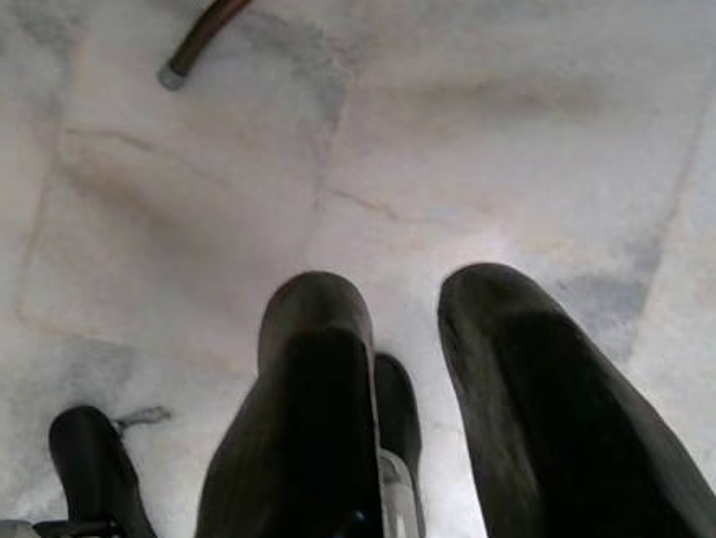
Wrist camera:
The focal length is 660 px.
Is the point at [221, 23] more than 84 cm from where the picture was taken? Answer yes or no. No.
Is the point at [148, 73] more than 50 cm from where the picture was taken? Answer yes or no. Yes.
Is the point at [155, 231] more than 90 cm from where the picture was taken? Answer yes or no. No.
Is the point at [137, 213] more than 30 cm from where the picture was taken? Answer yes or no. Yes.
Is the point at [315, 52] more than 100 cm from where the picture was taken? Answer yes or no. No.
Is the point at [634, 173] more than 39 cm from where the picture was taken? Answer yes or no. Yes.
